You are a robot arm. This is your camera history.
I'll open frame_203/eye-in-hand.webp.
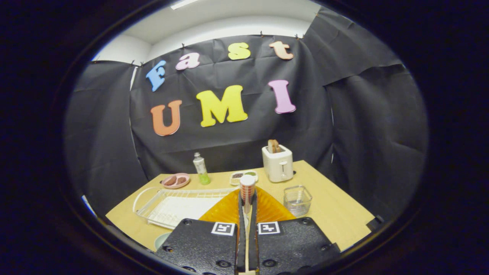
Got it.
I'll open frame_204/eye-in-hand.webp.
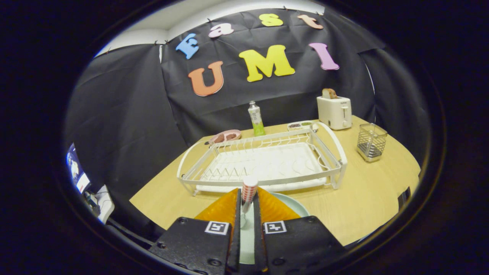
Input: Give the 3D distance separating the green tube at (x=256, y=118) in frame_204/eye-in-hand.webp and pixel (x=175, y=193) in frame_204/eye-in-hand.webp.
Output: about 523 mm
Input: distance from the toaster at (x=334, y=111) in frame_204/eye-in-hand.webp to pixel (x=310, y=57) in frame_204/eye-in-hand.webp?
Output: about 575 mm
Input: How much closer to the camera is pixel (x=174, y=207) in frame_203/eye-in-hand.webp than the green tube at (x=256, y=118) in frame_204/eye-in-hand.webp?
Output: 235 mm
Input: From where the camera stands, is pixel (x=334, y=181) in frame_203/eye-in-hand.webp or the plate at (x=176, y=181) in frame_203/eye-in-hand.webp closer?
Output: the plate at (x=176, y=181) in frame_203/eye-in-hand.webp
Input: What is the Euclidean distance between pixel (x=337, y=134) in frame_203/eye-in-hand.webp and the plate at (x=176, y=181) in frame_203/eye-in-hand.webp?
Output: about 1285 mm
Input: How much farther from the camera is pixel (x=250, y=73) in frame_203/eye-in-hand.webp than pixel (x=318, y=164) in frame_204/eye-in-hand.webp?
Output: 539 mm
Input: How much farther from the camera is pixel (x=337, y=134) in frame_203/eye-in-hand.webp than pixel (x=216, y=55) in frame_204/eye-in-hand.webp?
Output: 133 mm
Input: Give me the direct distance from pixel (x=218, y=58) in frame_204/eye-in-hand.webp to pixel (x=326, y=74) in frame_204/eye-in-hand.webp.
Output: about 826 mm
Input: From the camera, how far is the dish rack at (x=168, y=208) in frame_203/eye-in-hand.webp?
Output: about 356 mm
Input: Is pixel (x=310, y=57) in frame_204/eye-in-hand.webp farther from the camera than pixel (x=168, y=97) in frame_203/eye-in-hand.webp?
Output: no
